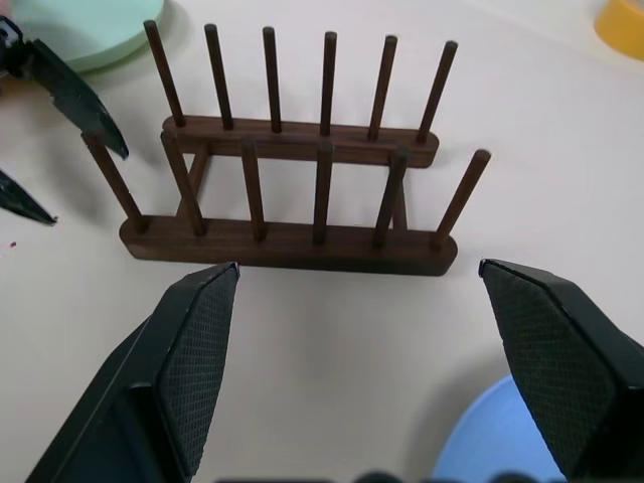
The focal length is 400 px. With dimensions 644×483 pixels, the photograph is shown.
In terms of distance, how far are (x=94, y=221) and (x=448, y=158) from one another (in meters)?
0.253

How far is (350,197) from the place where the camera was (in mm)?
279

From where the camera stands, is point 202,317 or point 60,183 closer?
point 202,317

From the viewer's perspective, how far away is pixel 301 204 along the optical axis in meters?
0.271

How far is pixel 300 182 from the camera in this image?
11.16 inches

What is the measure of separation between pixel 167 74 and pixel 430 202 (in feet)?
0.643

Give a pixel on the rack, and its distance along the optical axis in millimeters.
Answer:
[301, 243], 237 millimeters

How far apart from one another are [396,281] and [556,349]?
0.171 metres

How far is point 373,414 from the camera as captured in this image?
0.200 metres

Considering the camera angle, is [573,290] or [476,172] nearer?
[573,290]

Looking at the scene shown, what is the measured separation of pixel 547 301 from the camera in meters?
0.076

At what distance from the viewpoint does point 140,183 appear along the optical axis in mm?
274

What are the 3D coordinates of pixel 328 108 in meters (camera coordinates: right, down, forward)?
(0.008, -0.092, 0.270)

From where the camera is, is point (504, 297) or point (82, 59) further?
point (82, 59)

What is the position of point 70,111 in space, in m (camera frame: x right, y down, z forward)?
(-0.148, -0.080, 0.236)

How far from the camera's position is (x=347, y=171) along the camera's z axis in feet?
0.962

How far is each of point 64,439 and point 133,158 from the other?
0.870ft

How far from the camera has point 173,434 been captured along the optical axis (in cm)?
6.4
